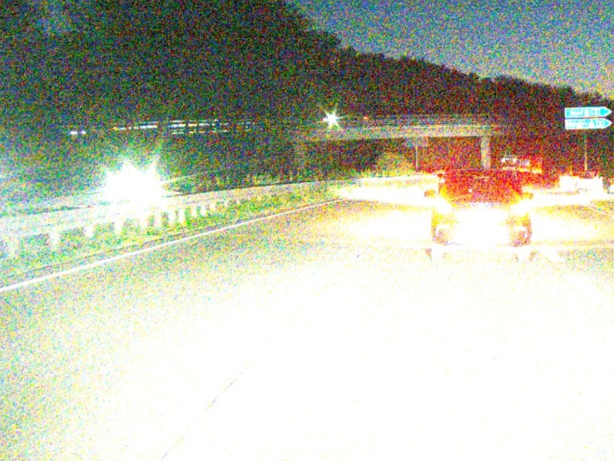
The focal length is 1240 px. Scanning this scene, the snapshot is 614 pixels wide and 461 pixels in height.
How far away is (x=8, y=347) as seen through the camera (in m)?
10.7

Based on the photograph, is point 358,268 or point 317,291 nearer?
point 317,291

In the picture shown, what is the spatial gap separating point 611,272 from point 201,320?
7.95m

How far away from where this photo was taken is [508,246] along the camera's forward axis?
1864 centimetres

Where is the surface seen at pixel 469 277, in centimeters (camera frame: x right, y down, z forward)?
(231, 63, 1757)

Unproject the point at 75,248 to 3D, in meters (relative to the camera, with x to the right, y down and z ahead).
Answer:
(-4.08, 0.29, 22.77)

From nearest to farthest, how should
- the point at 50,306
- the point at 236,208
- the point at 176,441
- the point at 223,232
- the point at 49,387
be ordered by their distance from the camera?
the point at 176,441 < the point at 49,387 < the point at 50,306 < the point at 223,232 < the point at 236,208

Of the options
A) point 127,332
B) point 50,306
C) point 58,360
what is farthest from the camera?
point 50,306

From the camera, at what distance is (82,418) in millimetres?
7789

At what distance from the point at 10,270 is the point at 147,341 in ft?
24.9

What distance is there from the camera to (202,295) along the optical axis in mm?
14925

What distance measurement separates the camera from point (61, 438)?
288 inches

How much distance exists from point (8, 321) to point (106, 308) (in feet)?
4.22

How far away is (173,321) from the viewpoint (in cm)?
1249

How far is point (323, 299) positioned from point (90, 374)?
5.32 m

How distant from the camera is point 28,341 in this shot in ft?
36.4

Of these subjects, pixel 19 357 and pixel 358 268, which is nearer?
pixel 19 357

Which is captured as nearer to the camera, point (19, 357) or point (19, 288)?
point (19, 357)

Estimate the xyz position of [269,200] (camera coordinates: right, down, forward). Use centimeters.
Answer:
(-131, -99, 4419)

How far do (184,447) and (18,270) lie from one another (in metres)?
11.3

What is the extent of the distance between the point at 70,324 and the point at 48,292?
3193 mm

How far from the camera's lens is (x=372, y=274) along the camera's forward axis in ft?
58.3

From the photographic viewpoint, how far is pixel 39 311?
523 inches
